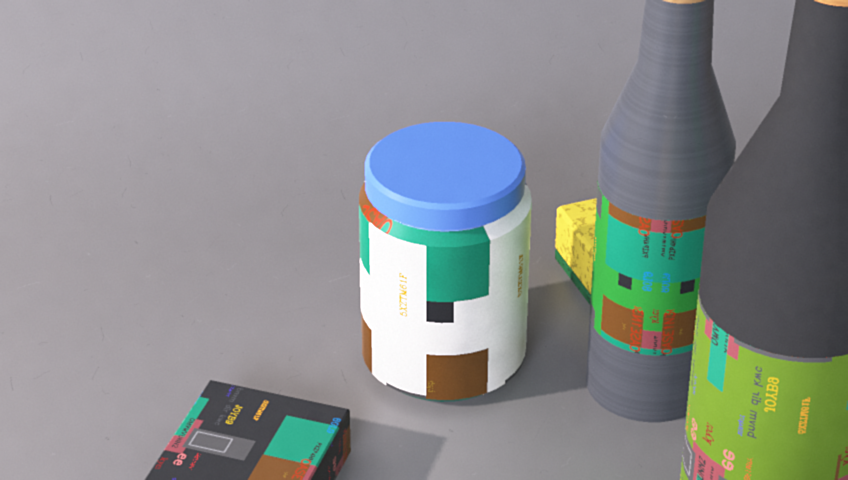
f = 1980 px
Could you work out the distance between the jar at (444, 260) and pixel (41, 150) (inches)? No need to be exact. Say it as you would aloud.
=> Thirteen inches
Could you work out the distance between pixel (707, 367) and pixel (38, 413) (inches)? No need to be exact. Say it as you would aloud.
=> Thirteen inches
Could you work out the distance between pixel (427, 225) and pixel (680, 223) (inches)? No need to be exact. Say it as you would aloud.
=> Four inches
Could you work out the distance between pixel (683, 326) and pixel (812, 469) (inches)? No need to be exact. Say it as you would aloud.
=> Six inches
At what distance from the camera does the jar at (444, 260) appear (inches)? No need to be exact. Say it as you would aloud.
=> Thirty-five inches
